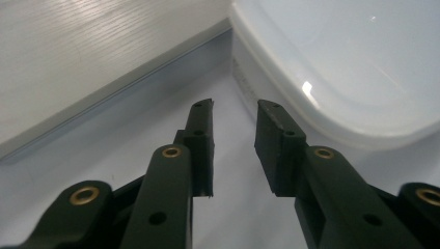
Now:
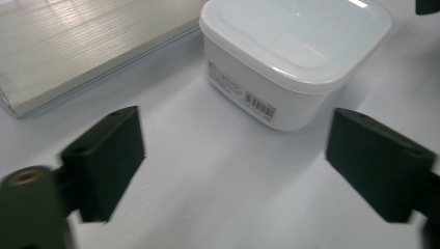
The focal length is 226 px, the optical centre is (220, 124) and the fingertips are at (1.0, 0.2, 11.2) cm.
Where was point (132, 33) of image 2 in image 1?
[143, 41]
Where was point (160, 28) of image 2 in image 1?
[179, 33]
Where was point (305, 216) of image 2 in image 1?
out of view
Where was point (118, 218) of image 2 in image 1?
out of view
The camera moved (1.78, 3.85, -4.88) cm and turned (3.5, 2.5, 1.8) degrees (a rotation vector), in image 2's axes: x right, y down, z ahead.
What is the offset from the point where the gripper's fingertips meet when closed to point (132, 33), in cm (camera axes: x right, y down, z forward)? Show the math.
In image 1: (143, 41)
Lens distortion: small
With the camera's turn undone = (143, 41) rotated by (-3.5, -2.5, -1.8) degrees = (131, 58)
Parallax in y = 58 - 33 = 25 px
Pixels from centre = 58 - 124 = -66 px
Depth = (focal length * move down - pixels from centre * move ahead) / parallax = (226 * 3.85 - (-66) * (-4.88)) / 25 = (870.1 - 322.08) / 25 = 548.02 / 25 = 21.9 cm
Right of the camera = (x - centre x) * depth / focal length = (132 - 220) * 21.9 / 226 = -8.5 cm
Down from the camera = (y - centre y) * depth / focal length = (33 - 124) * 21.9 / 226 = -8.8 cm
From the fingertips = (right, down, depth) - fingertips = (-8.5, -8.8, 21.9) - (1.0, 0.2, 11.2) = (-9.5, -9.0, 10.7) cm
If I closed now, would that point be between the fingertips? no
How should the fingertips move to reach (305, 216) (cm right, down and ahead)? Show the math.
In image 1: out of view, so can't triangulate
Estimated depth: about 14.8 cm
Right of the camera = (x - centre x) * depth / focal length = (305 - 220) * 14.8 / 226 = 5.6 cm
Down from the camera = (y - centre y) * depth / focal length = (216 - 124) * 14.8 / 226 = 6.0 cm
From the fingertips = (right, down, depth) - fingertips = (5.6, 6.0, 14.8) - (1.0, 0.2, 11.2) = (4.6, 5.8, 3.6) cm
If I closed now, would that point be between the fingertips? no
